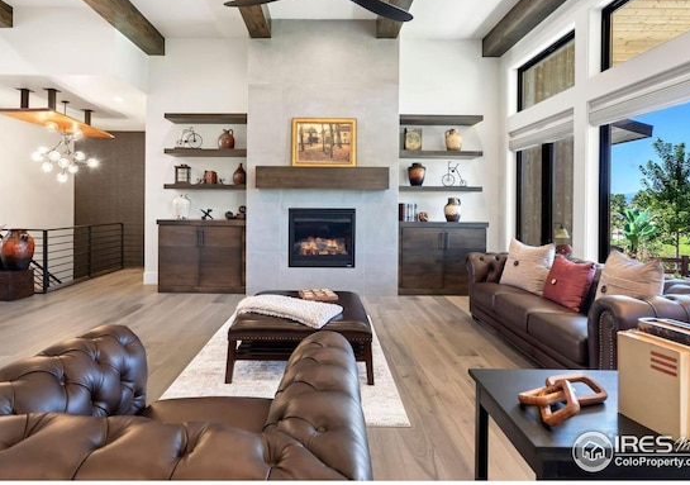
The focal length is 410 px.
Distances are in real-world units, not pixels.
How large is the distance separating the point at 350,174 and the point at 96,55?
3.51m

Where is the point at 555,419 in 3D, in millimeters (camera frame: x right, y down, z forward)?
(565, 477, 1154)

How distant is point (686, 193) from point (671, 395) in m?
3.16

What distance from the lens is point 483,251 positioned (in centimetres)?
567

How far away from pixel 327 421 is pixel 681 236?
3.82 metres

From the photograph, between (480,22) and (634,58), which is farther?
(480,22)

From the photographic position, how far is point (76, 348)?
132cm

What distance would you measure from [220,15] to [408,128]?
3.00 metres

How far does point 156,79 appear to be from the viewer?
5.76 metres

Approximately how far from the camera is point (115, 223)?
7780 millimetres

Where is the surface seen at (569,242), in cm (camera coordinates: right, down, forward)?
(257, -1, 484)

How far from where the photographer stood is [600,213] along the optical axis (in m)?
4.27

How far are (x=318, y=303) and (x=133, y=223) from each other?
23.8ft

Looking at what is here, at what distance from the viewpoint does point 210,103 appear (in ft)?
19.0

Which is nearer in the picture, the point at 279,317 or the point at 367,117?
the point at 279,317

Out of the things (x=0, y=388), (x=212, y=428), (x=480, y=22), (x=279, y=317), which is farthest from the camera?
(x=480, y=22)

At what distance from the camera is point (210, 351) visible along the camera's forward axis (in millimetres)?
3208

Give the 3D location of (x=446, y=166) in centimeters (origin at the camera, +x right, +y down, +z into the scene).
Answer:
(151, -115, 617)

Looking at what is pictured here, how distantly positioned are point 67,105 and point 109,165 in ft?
6.98

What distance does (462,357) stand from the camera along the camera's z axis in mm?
3276

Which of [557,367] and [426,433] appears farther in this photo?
[557,367]

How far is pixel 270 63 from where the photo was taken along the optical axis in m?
5.34

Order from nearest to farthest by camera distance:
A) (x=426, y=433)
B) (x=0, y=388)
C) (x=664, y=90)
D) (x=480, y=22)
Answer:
(x=0, y=388), (x=426, y=433), (x=664, y=90), (x=480, y=22)
